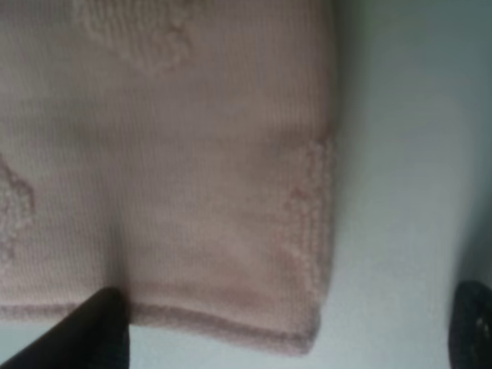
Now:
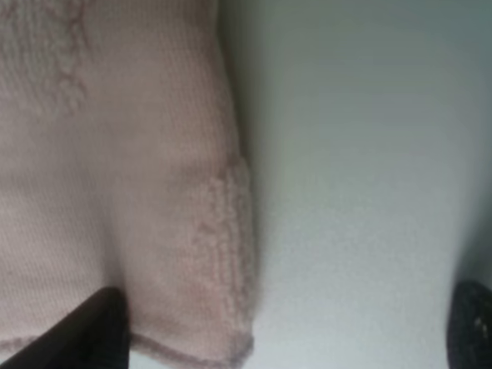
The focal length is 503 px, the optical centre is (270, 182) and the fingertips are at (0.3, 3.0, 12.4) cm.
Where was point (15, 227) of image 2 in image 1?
[91, 185]
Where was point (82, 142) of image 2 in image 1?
[177, 100]
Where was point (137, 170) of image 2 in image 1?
[232, 132]
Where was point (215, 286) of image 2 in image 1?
[302, 255]
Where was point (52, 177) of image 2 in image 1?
[139, 135]
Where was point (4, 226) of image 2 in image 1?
[80, 183]
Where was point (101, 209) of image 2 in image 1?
[185, 173]
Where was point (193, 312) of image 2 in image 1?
[277, 282]
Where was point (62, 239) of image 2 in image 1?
[138, 202]
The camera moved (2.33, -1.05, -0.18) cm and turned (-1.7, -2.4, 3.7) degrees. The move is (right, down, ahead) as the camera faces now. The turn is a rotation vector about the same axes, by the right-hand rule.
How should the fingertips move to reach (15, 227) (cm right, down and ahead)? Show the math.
In image 1: (91, 185)
Lens distortion: small
Corrected for the turn = (91, 185) rotated by (1.7, 2.4, -3.7) degrees = (114, 181)
Shift in x = 114 - 15 = 99 px
Pixels from centre = 114 - 270 = -156 px
Depth = (focal length * move right - pixels from centre * move ahead) / shift = (503 * 2.33 - (-156) * (-0.18)) / 99 = (1171.99 - 28.08) / 99 = 1143.91 / 99 = 11.6 cm
Right of the camera = (x - centre x) * depth / focal length = (15 - 270) * 11.6 / 503 = -5.9 cm
Down from the camera = (y - centre y) * depth / focal length = (227 - 182) * 11.6 / 503 = 1.0 cm
From the fingertips = (right, down, depth) - fingertips = (-5.9, 1.0, 11.6) - (0.3, 3.0, 12.4) = (-6.2, -2.0, -0.8) cm
Would closing now pinch that exact spot? no
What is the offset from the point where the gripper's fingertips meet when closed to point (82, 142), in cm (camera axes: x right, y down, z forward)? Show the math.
In image 1: (177, 100)
Lens distortion: small
Corrected for the turn = (177, 100) rotated by (1.7, 2.4, -3.7) degrees = (193, 91)
Shift in x = 193 - 82 = 111 px
Pixels from centre = 193 - 270 = -77 px
Depth = (focal length * move right - pixels from centre * move ahead) / shift = (503 * 2.33 - (-77) * (-0.18)) / 111 = (1171.99 - 13.86) / 111 = 1158.13 / 111 = 10.4 cm
Right of the camera = (x - centre x) * depth / focal length = (82 - 270) * 10.4 / 503 = -3.9 cm
Down from the camera = (y - centre y) * depth / focal length = (142 - 182) * 10.4 / 503 = -0.8 cm
From the fingertips = (right, down, depth) - fingertips = (-3.9, -0.8, 10.4) - (0.3, 3.0, 12.4) = (-4.2, -3.8, -2.0) cm
Would closing now pinch that exact spot? no
